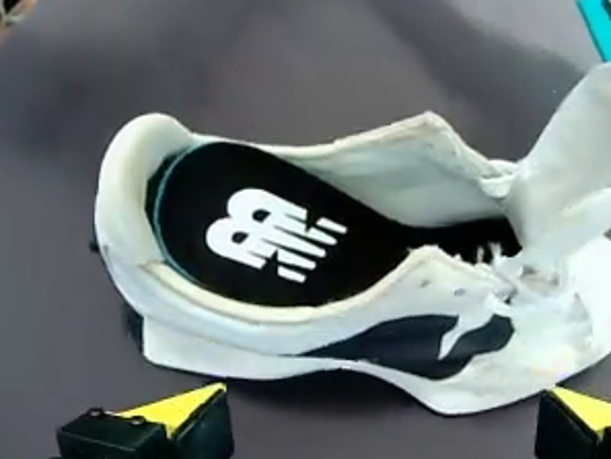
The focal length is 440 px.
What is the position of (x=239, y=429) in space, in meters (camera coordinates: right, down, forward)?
(-0.036, 0.097, 0.196)

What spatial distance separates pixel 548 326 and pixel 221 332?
0.456ft

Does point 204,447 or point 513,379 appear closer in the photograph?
point 204,447

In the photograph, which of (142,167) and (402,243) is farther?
(402,243)

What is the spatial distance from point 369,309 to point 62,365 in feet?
0.569

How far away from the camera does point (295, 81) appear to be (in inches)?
12.34

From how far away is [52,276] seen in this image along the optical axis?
222mm

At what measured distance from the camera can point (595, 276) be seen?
0.184 meters

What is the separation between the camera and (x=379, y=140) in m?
0.157

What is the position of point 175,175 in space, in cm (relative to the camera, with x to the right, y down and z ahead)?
(-4.5, -1.8, 14.4)

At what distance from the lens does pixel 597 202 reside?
89mm

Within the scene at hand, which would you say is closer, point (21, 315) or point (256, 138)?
point (21, 315)

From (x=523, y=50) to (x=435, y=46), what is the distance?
11.3cm

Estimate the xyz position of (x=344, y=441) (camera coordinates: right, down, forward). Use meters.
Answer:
(0.016, 0.106, 0.198)

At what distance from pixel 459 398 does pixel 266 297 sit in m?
0.111

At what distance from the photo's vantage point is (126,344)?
0.689 ft

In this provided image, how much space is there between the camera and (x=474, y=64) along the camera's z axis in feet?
1.167

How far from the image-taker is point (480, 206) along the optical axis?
0.539 feet

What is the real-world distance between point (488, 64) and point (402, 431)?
1.076 ft

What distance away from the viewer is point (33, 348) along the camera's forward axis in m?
0.200

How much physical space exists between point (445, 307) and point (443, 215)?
4.8 cm

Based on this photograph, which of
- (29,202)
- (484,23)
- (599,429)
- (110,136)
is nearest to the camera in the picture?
(599,429)

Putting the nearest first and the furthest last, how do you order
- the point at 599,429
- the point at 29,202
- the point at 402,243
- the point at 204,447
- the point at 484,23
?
the point at 599,429 < the point at 204,447 < the point at 402,243 < the point at 29,202 < the point at 484,23
